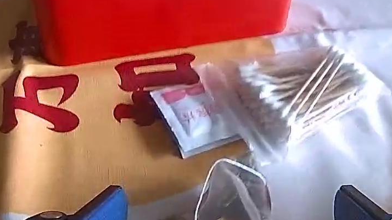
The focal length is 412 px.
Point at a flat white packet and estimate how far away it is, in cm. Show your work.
Pixel: (189, 121)
Edge pixels: (169, 129), (217, 103)
Apparent size = √((217 - 169)² + (129 - 103)²) = 55 px
True size ≈ 3.0 cm
Depth = focal length · true size / apparent size = 412 · 3.0 / 55 = 22.5 cm
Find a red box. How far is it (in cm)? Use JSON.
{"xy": [164, 8], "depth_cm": 24.8}
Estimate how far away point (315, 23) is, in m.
0.318
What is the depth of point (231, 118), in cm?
21.7
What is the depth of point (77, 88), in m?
0.234
